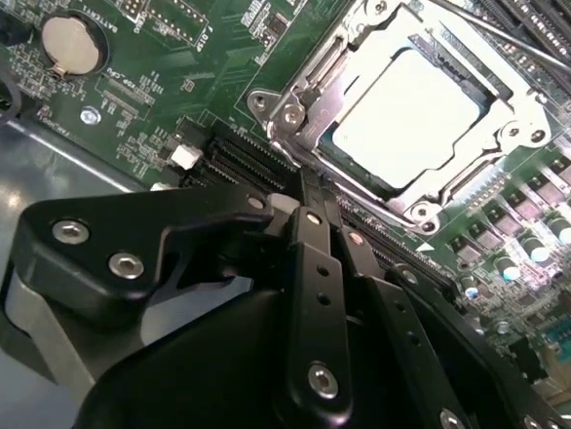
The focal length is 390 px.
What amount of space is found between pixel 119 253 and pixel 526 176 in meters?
0.160

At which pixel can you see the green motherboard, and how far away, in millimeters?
(170, 68), 144 millimeters

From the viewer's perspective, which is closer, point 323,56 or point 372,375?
point 372,375

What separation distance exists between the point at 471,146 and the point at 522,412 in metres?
0.098

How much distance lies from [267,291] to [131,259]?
0.101 ft

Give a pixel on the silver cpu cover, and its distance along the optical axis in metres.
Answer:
(304,97), 0.142 metres

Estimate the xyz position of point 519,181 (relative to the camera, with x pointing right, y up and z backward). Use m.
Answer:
(0.098, 0.014, -0.161)

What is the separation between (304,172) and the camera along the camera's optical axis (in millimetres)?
153

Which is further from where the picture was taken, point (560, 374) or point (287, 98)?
point (560, 374)

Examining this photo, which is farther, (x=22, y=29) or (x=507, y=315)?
(x=507, y=315)

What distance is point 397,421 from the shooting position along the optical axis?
6.9 cm

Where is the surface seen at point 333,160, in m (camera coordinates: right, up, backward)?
(0.020, 0.022, -0.160)

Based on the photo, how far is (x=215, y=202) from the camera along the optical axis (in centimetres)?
10.2

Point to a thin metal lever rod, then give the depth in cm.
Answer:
(519,41), 13.1 cm

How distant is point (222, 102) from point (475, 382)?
123 mm

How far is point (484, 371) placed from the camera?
0.090 meters

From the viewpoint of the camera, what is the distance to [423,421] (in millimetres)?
63

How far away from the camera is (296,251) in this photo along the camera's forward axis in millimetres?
96

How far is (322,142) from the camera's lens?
154mm

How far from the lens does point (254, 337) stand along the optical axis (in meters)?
0.074

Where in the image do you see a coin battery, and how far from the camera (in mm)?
(74, 41), 135 mm
